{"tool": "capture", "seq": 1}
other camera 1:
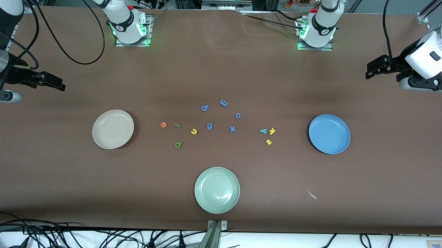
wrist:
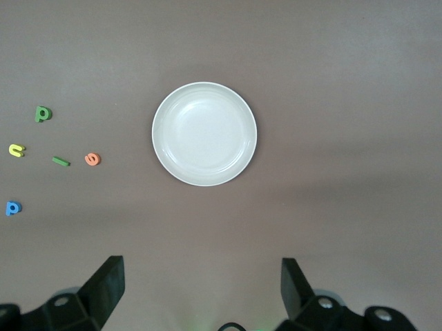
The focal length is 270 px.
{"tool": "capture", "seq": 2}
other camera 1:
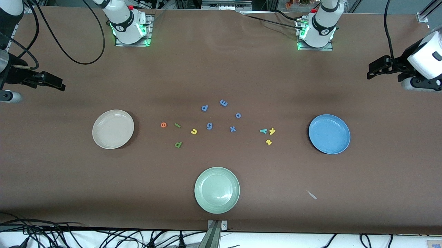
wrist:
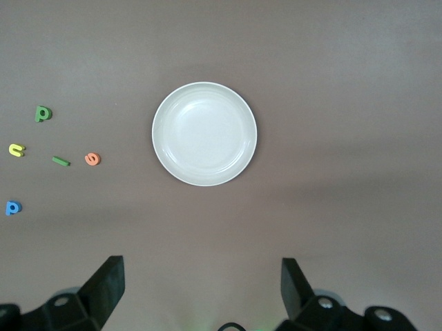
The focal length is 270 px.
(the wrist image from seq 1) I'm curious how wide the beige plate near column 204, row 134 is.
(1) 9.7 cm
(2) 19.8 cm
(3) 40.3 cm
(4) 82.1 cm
2
